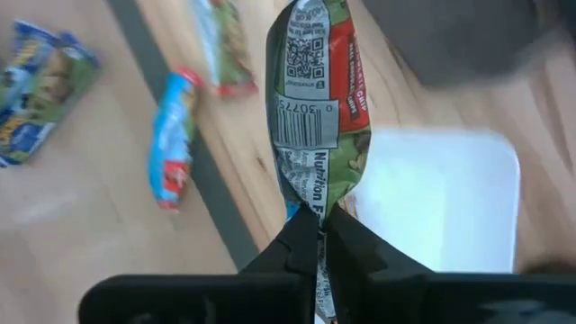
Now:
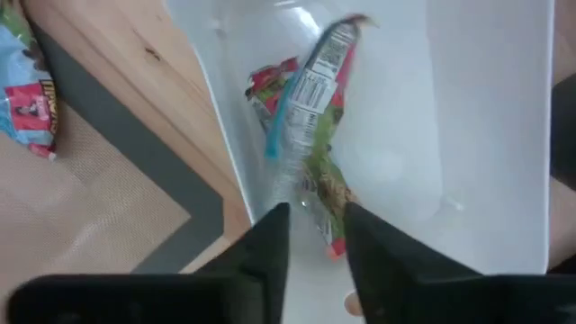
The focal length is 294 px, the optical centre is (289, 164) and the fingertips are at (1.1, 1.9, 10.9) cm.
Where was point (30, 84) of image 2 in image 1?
[181, 162]
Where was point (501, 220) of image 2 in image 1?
out of view
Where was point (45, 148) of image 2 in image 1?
[172, 205]
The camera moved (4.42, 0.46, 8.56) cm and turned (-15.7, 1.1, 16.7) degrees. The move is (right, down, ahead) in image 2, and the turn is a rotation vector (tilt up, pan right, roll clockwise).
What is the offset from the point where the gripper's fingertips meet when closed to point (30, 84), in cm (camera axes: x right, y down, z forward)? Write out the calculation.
In image 1: (181, 162)
Lens distortion: small
Corrected for the turn = (181, 162) rotated by (15.7, -1.1, -16.7) degrees = (164, 114)
Disparity in x = 164 − 30 = 134 px
Pixels from centre = 164 − 289 = -125 px
Depth = (focal length × move right − pixels from centre × move ahead) / disparity = (294 × 4.42 − (-125) × 8.56) / 134 = (1299.48 − (-1070)) / 134 = 2369.48 / 134 = 17.7 cm
Right of the camera ≈ -15.8 cm
Down from the camera ≈ -4.9 cm
Offset = (right, down, depth) − fingertips = (-15.8, -4.9, 17.7) − (1.1, 1.9, 10.9) = (-16.9, -6.8, 6.8) cm
Is that point where the fingertips would close? no
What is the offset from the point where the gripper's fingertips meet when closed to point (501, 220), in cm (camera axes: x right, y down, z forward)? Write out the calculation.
In image 1: out of view, so can't triangulate
Depth by eye ≈ 15.7 cm
Right of the camera ≈ 11.5 cm
Down from the camera ≈ 3.1 cm
Offset = (right, down, depth) − fingertips = (11.5, 3.1, 15.7) − (1.1, 1.9, 10.9) = (10.4, 1.2, 4.8) cm
Is that point where the fingertips would close? no
